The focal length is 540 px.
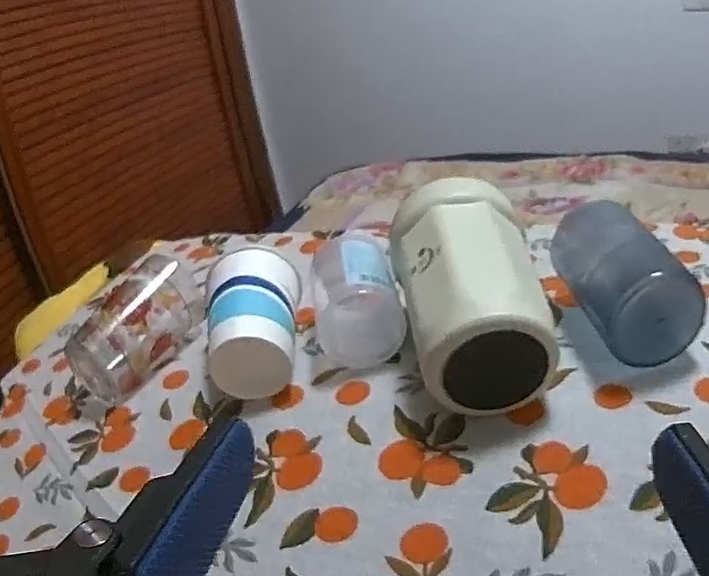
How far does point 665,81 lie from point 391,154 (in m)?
1.220

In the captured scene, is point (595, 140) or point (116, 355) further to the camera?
point (595, 140)

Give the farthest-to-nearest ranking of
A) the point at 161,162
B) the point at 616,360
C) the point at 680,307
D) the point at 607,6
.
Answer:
the point at 607,6 > the point at 161,162 > the point at 616,360 > the point at 680,307

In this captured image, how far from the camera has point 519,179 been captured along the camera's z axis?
1305mm

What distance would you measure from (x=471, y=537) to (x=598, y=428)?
0.088m

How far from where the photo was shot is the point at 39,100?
829mm

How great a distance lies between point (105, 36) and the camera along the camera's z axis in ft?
3.146

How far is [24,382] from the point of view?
0.409 m

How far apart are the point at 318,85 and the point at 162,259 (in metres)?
2.101

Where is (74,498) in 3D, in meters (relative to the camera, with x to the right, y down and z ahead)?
(-0.173, 0.124, 0.279)

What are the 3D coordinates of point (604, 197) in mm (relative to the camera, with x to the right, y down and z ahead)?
(558, -205, 1118)

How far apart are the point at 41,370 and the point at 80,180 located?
642mm

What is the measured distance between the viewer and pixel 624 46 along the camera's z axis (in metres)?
1.770

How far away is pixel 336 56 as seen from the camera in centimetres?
221.5

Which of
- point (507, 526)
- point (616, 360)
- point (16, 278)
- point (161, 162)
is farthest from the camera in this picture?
point (161, 162)

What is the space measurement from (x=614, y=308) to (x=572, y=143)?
2039 mm

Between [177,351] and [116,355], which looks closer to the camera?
[116,355]

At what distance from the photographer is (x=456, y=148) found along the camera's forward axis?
224.7cm

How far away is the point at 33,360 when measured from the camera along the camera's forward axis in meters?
0.437

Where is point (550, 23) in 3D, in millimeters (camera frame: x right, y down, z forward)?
(729, -1036, 1834)

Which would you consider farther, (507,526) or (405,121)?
(405,121)

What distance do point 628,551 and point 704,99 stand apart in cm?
218.8

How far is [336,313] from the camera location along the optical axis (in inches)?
12.72
